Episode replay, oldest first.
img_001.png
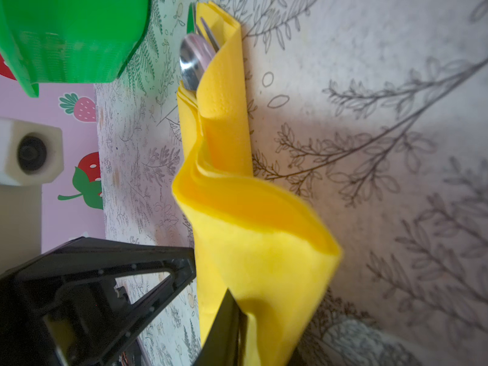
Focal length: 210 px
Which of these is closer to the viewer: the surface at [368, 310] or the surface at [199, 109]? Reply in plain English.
Between the surface at [199, 109] and the surface at [368, 310], the nearer to the camera turns out to be the surface at [368, 310].

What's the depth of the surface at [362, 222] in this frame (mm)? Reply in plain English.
From where the picture was taken, the surface at [362, 222] is about 62mm away.

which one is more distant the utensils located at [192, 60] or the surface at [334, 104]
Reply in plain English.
Checking the utensils located at [192, 60] against the surface at [334, 104], the farther from the camera turns out to be the utensils located at [192, 60].

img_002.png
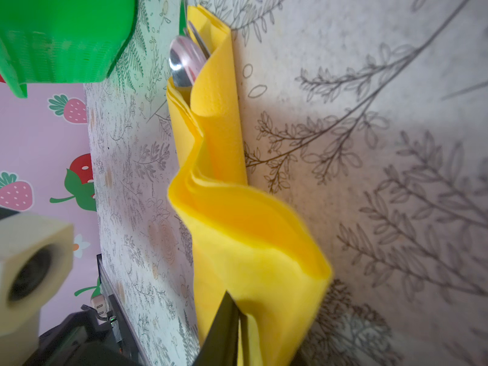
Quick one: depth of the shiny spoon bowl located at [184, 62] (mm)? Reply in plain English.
The camera is separated from the shiny spoon bowl located at [184, 62] by 96mm.

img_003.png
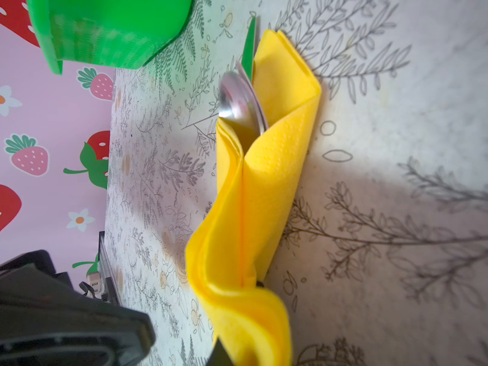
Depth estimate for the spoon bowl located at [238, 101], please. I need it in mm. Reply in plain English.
The estimated depth of the spoon bowl located at [238, 101] from the camera is 93mm.

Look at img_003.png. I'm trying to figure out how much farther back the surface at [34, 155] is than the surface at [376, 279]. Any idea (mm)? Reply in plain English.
The surface at [34, 155] is more remote from the camera than the surface at [376, 279] by 454mm.

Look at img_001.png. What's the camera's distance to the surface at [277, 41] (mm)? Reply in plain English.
From the lens, the surface at [277, 41] is about 81mm away.

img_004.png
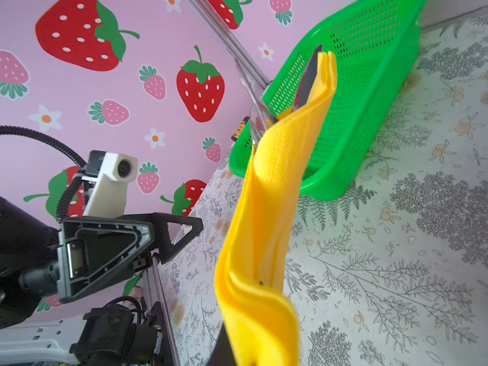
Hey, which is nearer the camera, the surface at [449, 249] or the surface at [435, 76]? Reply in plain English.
Of the surface at [449, 249] and the surface at [435, 76], nearest the camera position is the surface at [449, 249].

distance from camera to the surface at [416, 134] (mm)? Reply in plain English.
The camera sees the surface at [416, 134] at a depth of 274mm.

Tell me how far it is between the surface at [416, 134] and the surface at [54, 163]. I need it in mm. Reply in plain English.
The distance separating the surface at [416, 134] and the surface at [54, 163] is roughly 797mm.

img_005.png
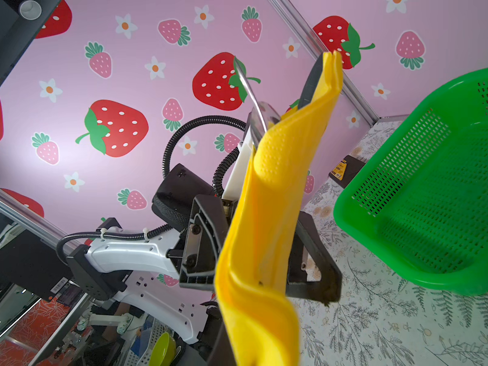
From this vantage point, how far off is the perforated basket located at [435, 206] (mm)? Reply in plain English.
The perforated basket located at [435, 206] lies at roughly 370mm from the camera.

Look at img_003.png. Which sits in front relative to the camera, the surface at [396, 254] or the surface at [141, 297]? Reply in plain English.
Of the surface at [396, 254] and the surface at [141, 297], the lower depth value goes to the surface at [396, 254].

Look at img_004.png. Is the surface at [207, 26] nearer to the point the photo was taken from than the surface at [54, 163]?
No

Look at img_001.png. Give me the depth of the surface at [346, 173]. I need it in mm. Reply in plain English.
The surface at [346, 173] appears at a camera distance of 65mm.

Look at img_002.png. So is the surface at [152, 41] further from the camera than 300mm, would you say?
No

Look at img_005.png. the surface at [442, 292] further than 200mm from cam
Yes

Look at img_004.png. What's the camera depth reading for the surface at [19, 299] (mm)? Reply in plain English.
The camera is separated from the surface at [19, 299] by 247mm.

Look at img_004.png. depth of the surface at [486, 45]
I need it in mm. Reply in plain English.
In camera coordinates, the surface at [486, 45] has a depth of 261mm.

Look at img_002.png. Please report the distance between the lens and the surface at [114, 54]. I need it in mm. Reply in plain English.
From the look of it, the surface at [114, 54] is 232mm from the camera.

